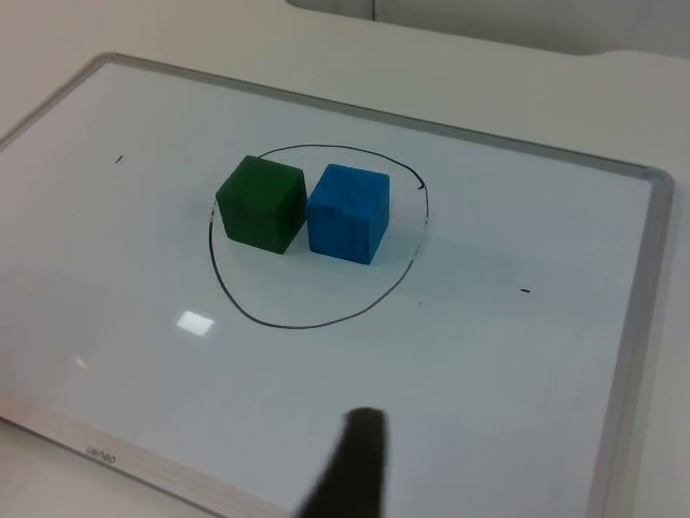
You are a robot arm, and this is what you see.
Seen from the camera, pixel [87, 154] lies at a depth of 24.1 in.
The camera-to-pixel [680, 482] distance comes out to 15.3 in.
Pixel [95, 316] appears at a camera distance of 19.2 in.
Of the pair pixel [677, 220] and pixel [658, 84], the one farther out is pixel [658, 84].
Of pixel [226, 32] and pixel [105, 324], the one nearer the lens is pixel [105, 324].
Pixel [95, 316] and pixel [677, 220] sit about 18.0 in from each other.
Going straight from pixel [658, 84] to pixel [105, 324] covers 22.0 in.
